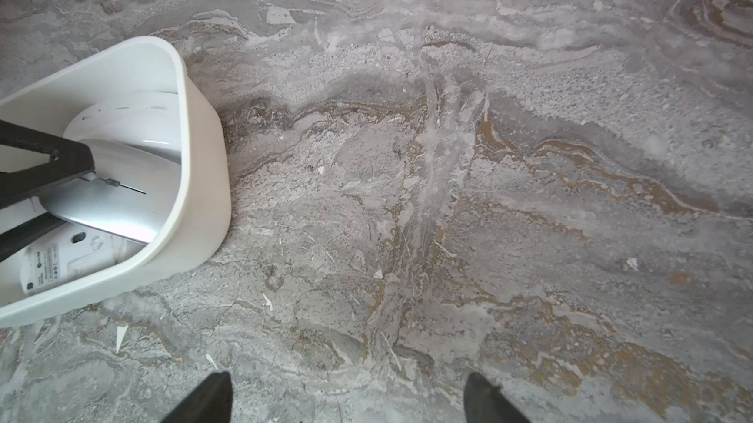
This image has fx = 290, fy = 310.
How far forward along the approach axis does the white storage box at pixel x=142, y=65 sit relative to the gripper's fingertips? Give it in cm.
approx. 18.9cm
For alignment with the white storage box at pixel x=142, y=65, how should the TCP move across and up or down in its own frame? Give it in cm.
left: 16.1cm, then up: 8.8cm
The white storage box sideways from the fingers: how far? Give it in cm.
left: 16.1cm
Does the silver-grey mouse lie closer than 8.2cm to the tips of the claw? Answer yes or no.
no
